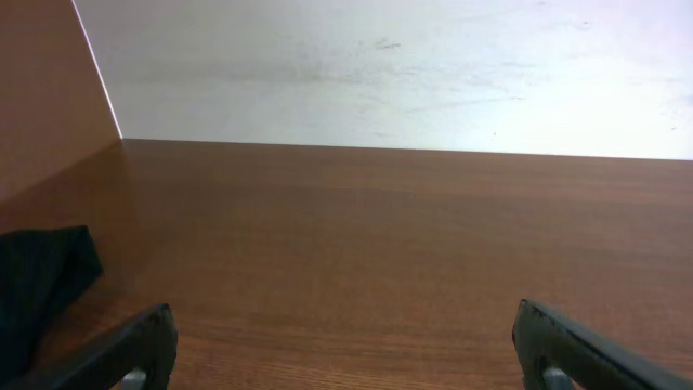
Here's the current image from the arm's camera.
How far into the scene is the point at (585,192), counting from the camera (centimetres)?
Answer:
Roughly 48.5cm
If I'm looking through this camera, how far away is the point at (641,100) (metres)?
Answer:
Roughly 0.527m
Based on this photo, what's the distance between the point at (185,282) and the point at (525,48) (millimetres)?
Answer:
Roughly 547mm
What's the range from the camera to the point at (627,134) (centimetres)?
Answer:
Roughly 55.6cm
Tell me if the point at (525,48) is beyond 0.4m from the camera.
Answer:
Yes
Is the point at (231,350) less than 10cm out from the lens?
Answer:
No
